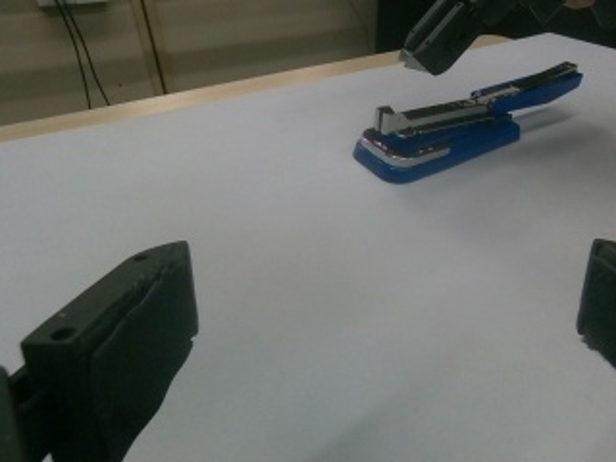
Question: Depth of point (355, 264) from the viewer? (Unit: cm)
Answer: Close to 22 cm.

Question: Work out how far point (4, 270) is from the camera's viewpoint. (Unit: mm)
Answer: It's about 226 mm away.

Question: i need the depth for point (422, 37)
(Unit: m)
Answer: The depth is 0.26 m.

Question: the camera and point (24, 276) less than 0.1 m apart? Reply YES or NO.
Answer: NO

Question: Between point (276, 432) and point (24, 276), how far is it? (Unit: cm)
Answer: Approximately 16 cm.

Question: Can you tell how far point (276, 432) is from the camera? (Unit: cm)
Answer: Point (276, 432) sits about 15 cm away.

